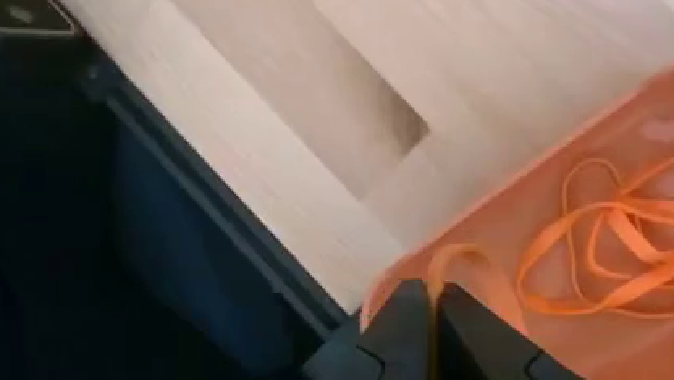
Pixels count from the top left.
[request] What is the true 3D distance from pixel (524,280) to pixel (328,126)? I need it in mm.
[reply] 108
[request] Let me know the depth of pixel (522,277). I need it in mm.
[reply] 209
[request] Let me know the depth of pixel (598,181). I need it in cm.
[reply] 19.6
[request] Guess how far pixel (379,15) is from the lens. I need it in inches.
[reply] 8.7
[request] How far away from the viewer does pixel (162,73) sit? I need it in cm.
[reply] 26.6
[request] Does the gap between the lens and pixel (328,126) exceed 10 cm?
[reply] Yes.
